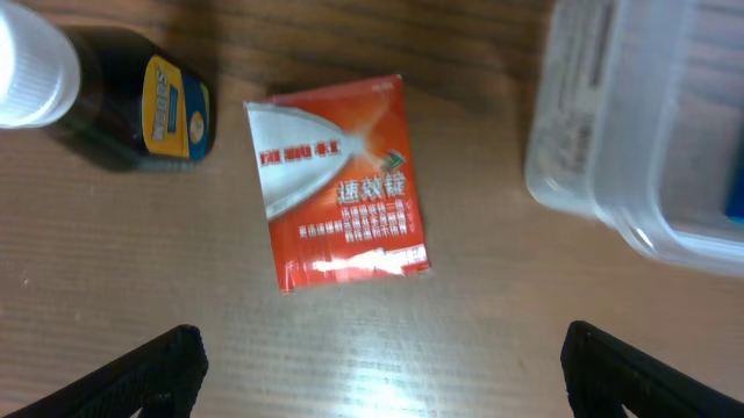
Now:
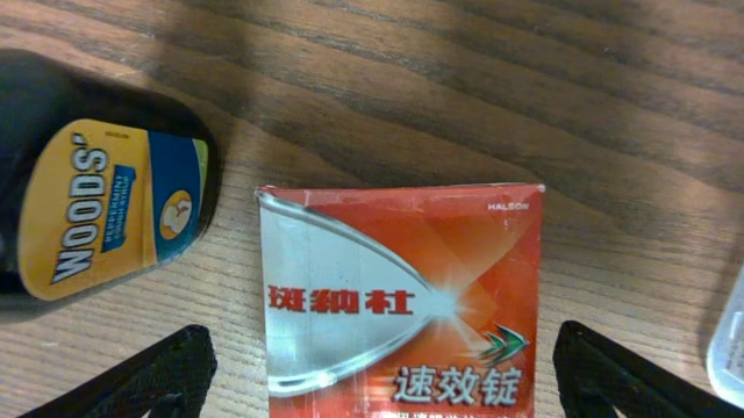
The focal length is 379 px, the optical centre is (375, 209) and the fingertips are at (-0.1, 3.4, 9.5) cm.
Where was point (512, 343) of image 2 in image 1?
[395, 158]
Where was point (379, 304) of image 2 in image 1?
[322, 149]
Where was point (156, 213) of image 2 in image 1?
[187, 121]
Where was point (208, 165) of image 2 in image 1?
[209, 102]
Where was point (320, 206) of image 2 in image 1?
[282, 101]
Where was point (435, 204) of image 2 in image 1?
[344, 91]
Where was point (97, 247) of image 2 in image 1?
[166, 128]
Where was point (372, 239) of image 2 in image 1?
[314, 114]
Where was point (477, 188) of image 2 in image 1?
[365, 81]
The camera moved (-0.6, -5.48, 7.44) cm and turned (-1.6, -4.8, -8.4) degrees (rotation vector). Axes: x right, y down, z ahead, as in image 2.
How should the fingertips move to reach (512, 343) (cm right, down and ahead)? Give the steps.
In image 1: (395, 158)
Lens distortion: small
With the camera's turn undone = (395, 158) rotated by (1.6, 4.8, 8.4) degrees = (435, 153)
Shift in y = 153 - 343 = -190 px
Pixels from centre = 153 - 209 = -56 px
Depth = (focal length * move down - pixels from centre * move ahead) / shift = (379 * (-5.48) - (-56) * 7.44) / (-190) = (-2076.92 - (-416.64)) / (-190) = -1660.28 / (-190) = 8.7 cm
Right of the camera = (x - centre x) * depth / focal length = (512 - 375) * 8.7 / 379 = 3.1 cm
Down from the camera = (y - centre y) * depth / focal length = (343 - 209) * 8.7 / 379 = 3.1 cm
From the fingertips = (right, down, depth) - fingertips = (3.1, 3.1, 8.7) - (-0.1, 3.4, 9.5) = (3.2, -0.3, -0.8) cm
Is that point where the fingertips would close? maybe
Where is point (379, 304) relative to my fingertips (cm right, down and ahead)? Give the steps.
In image 1: (322, 149)
Lens distortion: small
With the camera's turn undone = (322, 149) rotated by (1.6, 4.8, 8.4) degrees = (364, 134)
Shift in y = 134 - 304 = -170 px
Pixels from centre = 134 - 209 = -75 px
Depth = (focal length * move down - pixels from centre * move ahead) / shift = (379 * (-5.48) - (-75) * 7.44) / (-170) = (-2076.92 - (-558)) / (-170) = -1518.92 / (-170) = 8.9 cm
Right of the camera = (x - centre x) * depth / focal length = (379 - 375) * 8.9 / 379 = 0.1 cm
Down from the camera = (y - centre y) * depth / focal length = (304 - 209) * 8.9 / 379 = 2.2 cm
From the fingertips = (right, down, depth) - fingertips = (0.1, 2.2, 8.9) - (-0.1, 3.4, 9.5) = (0.2, -1.2, -0.6) cm
Is that point where the fingertips would close? maybe
